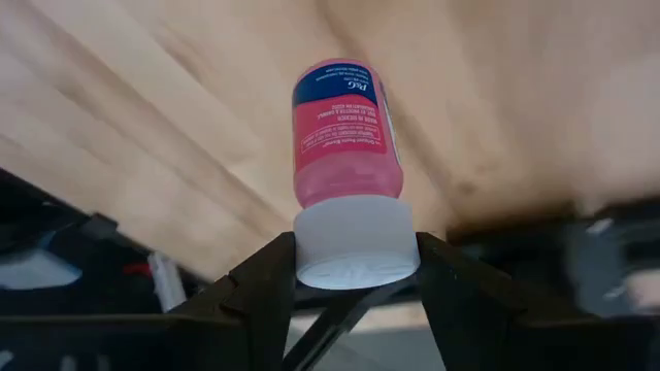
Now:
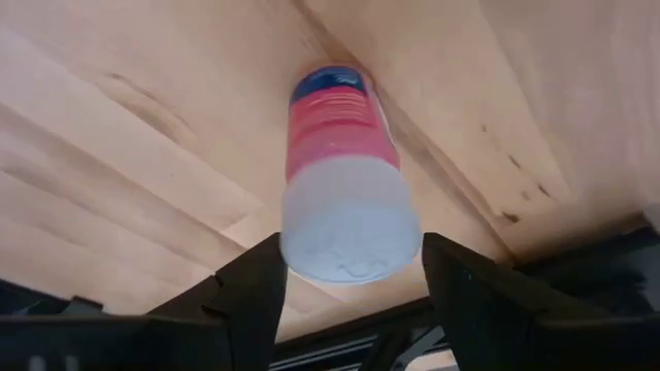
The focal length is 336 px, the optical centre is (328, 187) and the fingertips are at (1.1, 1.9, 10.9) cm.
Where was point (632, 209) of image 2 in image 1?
[566, 198]
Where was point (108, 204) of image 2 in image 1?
[140, 132]
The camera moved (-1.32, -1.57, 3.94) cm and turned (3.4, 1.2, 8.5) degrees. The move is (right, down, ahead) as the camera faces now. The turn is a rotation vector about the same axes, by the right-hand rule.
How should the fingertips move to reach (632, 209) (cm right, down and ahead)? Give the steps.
Match in image 1: (566, 198)
Lens distortion: small
With the camera's turn undone = (566, 198) rotated by (-3.4, -1.2, -8.5) degrees = (556, 183)
Parallax in x = 556 - 632 = -76 px
Pixels from centre = 556 - 328 = 228 px
Depth = (focal length · move right - pixels from centre · move ahead) / parallax = (336 · (-1.32) - 228 · 3.94) / (-76) = (-443.52 - 898.32) / (-76) = -1341.84 / (-76) = 17.7 cm
Right of the camera ≈ 16.3 cm
Down from the camera ≈ 1.2 cm
From the fingertips = (right, down, depth) - fingertips = (16.3, 1.2, 17.7) - (1.1, 1.9, 10.9) = (15.2, -0.7, 6.8) cm
Between the fingers? no
